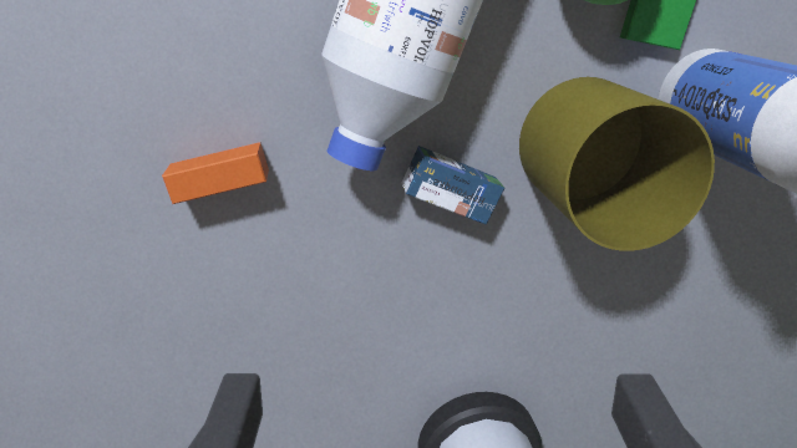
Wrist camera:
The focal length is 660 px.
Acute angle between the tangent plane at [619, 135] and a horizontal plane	0 degrees
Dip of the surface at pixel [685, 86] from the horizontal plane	90 degrees
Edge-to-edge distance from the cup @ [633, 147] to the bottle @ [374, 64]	62 mm
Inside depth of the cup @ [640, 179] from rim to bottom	79 mm
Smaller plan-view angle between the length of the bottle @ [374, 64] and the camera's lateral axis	69 degrees
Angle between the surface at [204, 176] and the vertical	90 degrees
